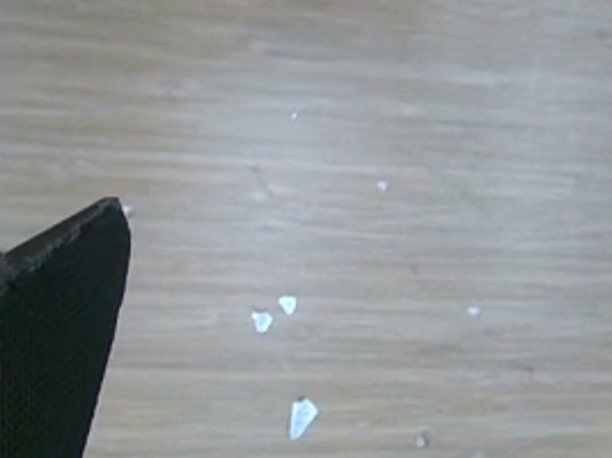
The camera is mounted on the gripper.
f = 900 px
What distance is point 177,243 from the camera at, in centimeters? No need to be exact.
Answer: 30 centimeters.
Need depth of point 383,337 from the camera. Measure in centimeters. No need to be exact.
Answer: 32 centimeters.
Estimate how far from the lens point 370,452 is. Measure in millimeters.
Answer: 339 millimeters.
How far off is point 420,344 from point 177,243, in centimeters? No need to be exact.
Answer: 9 centimeters.
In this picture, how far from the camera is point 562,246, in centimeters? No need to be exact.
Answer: 31 centimeters.
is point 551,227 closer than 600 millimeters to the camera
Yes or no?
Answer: Yes.
